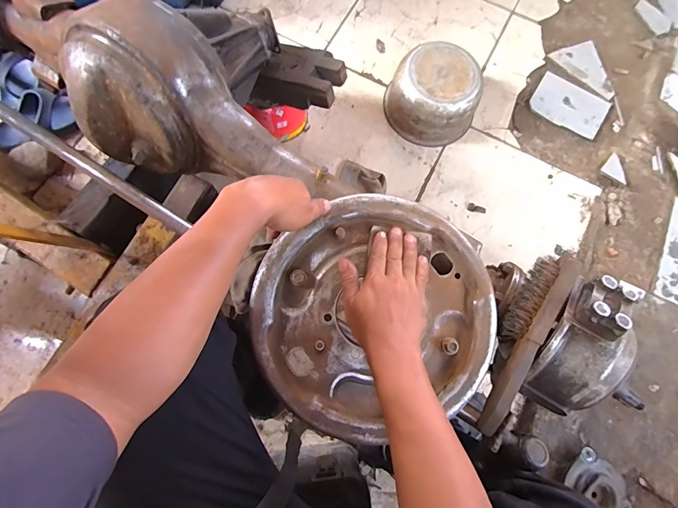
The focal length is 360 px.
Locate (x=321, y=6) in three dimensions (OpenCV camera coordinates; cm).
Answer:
(-4.7, -68.2, 99.1)

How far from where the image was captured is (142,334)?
28.6 cm

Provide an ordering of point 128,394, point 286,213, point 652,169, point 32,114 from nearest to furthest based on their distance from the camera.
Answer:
point 128,394, point 286,213, point 32,114, point 652,169

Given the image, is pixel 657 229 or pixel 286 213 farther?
pixel 657 229

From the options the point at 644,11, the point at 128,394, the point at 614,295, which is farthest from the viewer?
the point at 644,11

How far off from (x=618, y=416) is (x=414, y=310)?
663 mm

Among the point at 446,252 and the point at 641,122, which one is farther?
the point at 641,122

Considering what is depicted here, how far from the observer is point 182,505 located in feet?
1.103

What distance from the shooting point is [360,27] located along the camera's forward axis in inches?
38.73

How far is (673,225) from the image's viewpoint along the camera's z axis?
0.872 metres

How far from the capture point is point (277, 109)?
2.566 ft

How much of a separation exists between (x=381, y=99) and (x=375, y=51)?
149 mm

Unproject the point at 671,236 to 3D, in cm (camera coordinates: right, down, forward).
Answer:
(79.7, -4.1, 86.2)

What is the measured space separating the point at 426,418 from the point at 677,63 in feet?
4.238

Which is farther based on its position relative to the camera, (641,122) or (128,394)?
(641,122)

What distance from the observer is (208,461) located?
37.4cm

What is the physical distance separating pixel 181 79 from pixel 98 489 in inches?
18.26

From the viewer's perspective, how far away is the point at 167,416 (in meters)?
0.360

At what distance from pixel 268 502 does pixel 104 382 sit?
21.5 cm

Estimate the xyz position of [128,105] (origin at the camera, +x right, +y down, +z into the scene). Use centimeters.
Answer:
(-28.3, -20.1, 48.6)

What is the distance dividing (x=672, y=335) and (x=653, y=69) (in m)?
0.724

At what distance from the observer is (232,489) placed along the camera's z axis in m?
0.372

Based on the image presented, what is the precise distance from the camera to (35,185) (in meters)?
0.816
